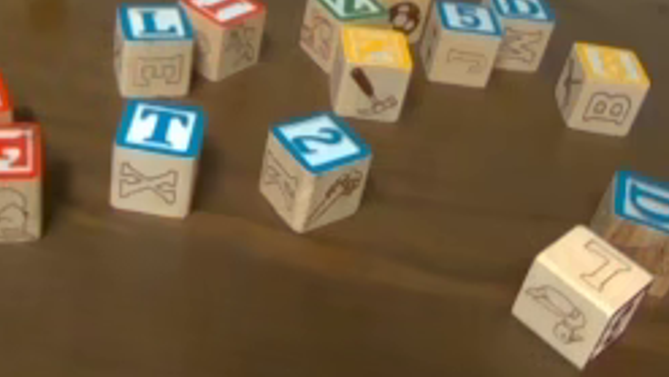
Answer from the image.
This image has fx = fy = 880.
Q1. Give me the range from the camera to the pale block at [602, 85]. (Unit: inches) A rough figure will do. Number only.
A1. 16

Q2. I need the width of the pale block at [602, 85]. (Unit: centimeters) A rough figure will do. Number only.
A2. 4

